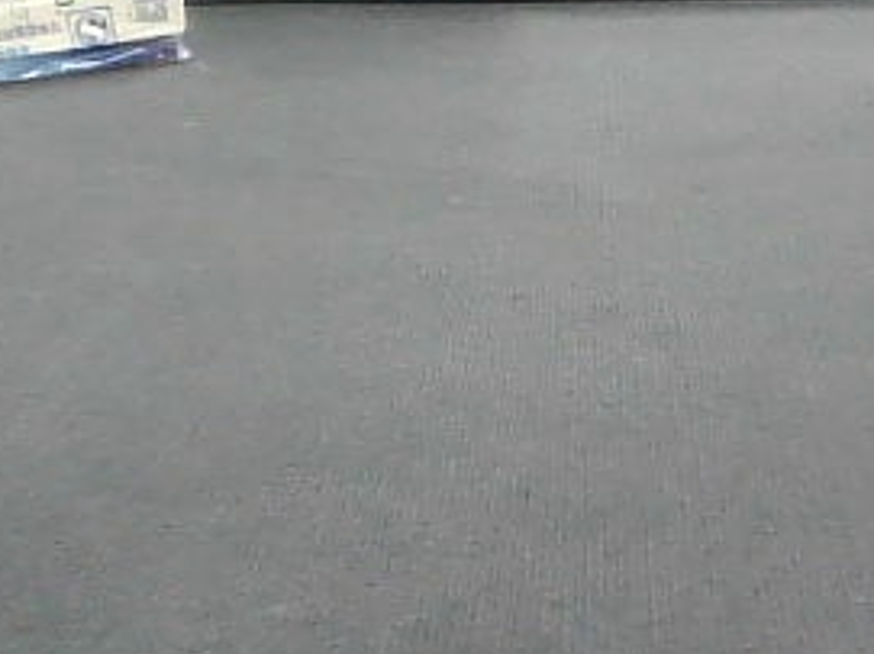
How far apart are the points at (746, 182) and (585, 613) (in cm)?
33.7
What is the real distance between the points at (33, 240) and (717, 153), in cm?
28.3
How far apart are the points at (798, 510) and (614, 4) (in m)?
0.666
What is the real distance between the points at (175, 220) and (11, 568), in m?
0.263
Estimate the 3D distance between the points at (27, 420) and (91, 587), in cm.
10.0
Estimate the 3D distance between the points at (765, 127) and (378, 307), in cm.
25.9
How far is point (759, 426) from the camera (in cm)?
43.9
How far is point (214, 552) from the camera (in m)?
0.380
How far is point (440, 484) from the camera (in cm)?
41.3
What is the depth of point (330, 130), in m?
0.725
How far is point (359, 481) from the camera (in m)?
0.412
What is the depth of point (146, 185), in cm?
65.9
